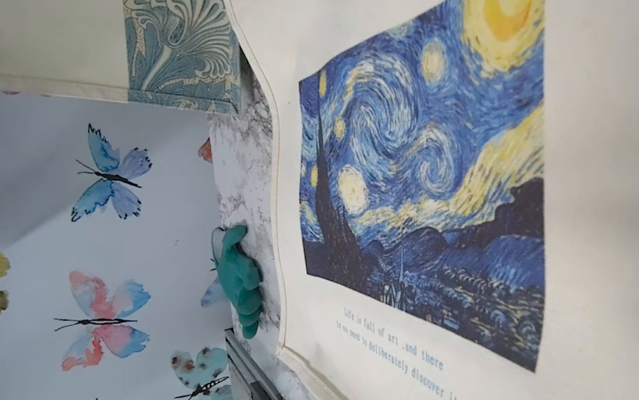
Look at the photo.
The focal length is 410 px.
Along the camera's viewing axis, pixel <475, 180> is 164 mm out.
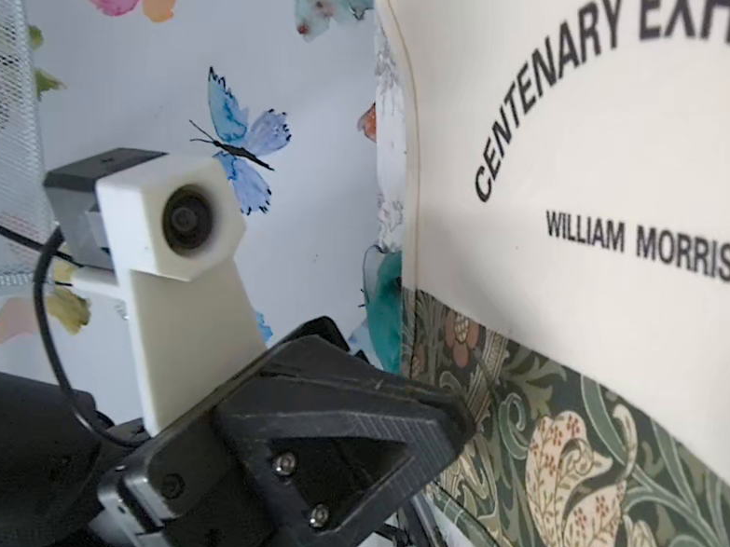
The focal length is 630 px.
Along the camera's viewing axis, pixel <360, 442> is 206 mm out.
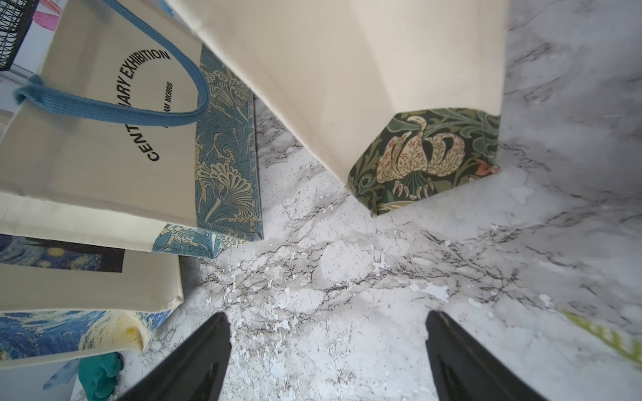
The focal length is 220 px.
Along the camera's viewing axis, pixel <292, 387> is 255 mm out.
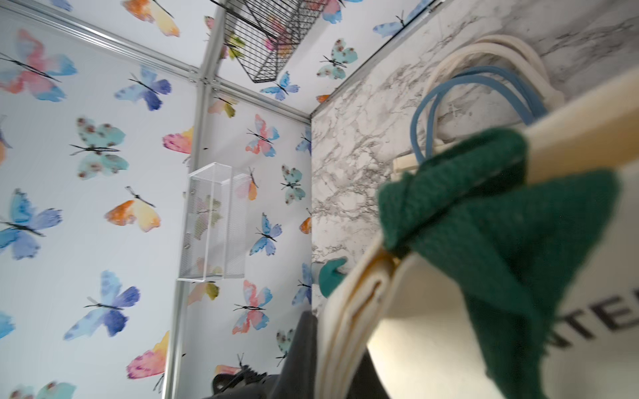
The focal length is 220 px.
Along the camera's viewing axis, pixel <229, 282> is 690 mm out.
